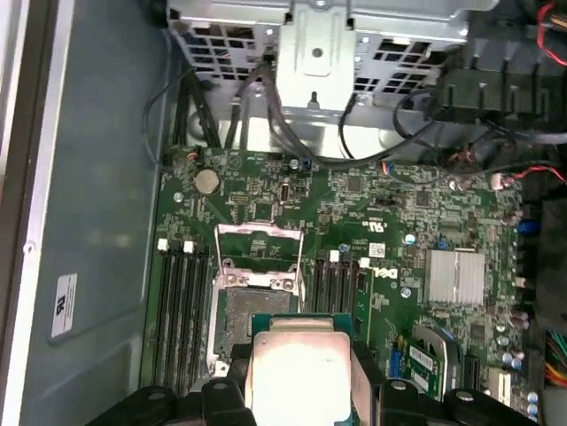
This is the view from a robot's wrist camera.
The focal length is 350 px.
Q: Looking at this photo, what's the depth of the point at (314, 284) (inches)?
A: 11.2 in.
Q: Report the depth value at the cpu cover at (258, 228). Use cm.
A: 29.3 cm.
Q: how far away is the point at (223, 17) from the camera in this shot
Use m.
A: 0.223 m.
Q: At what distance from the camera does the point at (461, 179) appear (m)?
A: 0.295 m.
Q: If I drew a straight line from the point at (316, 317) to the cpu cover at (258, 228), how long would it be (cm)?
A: 14.2 cm.
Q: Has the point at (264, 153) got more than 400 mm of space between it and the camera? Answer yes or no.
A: No.
